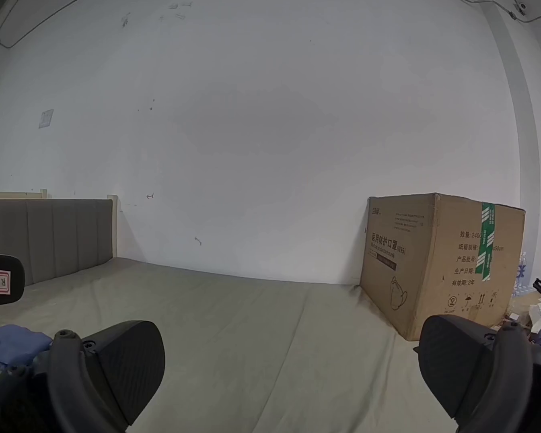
> Could you estimate how far point column 440, row 210 is from the camera (millimetres)? Just the number.
571
> closer to camera: point column 282, row 338 or point column 138, row 99?
point column 282, row 338
> Is the distance from the camera to point column 378, row 153 greater than the distance to point column 395, row 339?
yes
